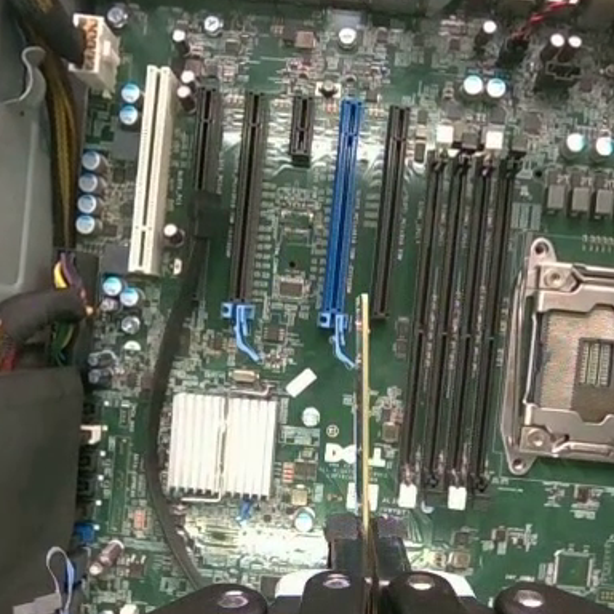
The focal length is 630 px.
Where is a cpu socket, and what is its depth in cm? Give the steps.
Pixel: (597, 333)
Opposite edges: (586, 459), (603, 268)
Span in the image = sqrt((603 - 586)**2 + (459 - 268)**2) = 192 px
Actual span ~ 8.3 cm
Depth = focal length * actual span / span in the image = 630 * 8.3 / 192 = 27.2 cm
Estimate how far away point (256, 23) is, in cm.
27.2
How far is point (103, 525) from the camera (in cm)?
27.9
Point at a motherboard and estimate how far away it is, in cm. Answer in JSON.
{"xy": [490, 253], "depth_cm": 27.3}
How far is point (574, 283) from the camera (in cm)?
27.2
